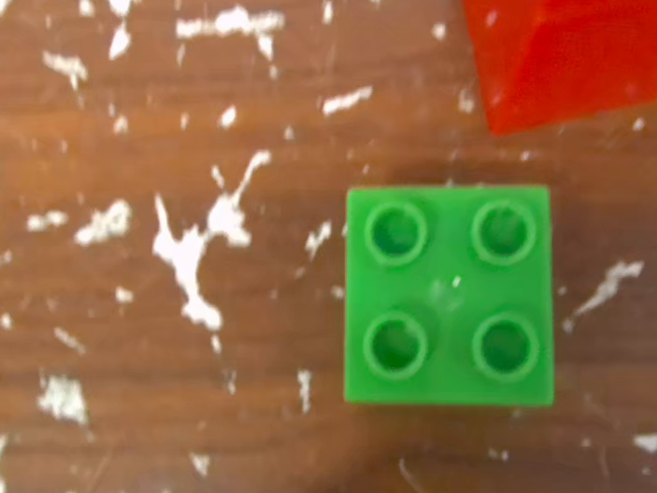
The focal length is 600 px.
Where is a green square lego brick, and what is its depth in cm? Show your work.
Pixel: (446, 334)
Endpoints: (345, 296), (552, 296)
Apparent size = 552 - 345 = 207 px
Real size ≈ 3.0 cm
Distance from the camera = focal length × real size / apparent size = 600 × 3.0 / 207 = 8.7 cm
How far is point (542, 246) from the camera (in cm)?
8.9
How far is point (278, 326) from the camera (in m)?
0.115
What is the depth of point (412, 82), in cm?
11.7
